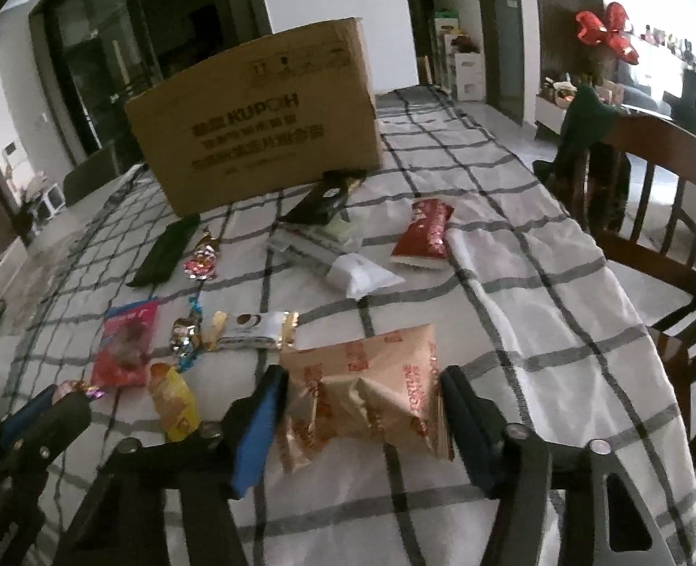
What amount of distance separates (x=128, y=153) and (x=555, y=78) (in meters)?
3.020

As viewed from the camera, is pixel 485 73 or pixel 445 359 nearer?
pixel 445 359

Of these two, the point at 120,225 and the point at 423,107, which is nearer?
the point at 120,225

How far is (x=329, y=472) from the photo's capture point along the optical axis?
0.361 feet

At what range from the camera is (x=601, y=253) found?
14.4cm

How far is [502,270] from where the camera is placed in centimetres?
16.3

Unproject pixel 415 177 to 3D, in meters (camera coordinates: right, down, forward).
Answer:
(0.060, -0.095, 0.259)

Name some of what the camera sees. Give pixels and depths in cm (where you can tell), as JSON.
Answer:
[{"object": "white wrapped pack", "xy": [359, 274], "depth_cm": 16.7}, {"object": "wooden chair", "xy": [657, 204]}, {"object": "small red bag", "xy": [424, 234], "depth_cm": 17.7}, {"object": "tan snack bag", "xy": [364, 393], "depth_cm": 9.5}, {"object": "black pack", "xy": [325, 199], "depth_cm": 23.0}, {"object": "yellow packet", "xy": [176, 400], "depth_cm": 12.8}]

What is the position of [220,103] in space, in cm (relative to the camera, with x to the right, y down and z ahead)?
(-11.3, -15.5, 21.6)

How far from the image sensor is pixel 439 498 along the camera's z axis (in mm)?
93

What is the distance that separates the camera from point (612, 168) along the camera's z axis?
257 mm

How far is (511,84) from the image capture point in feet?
7.104

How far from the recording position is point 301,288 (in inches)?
7.44

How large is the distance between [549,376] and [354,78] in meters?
0.247

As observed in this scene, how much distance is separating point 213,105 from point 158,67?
5.320ft

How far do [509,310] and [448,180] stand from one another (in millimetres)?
144

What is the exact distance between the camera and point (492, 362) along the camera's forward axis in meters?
0.124

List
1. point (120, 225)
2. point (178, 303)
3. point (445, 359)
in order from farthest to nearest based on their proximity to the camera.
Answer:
point (120, 225) > point (178, 303) > point (445, 359)
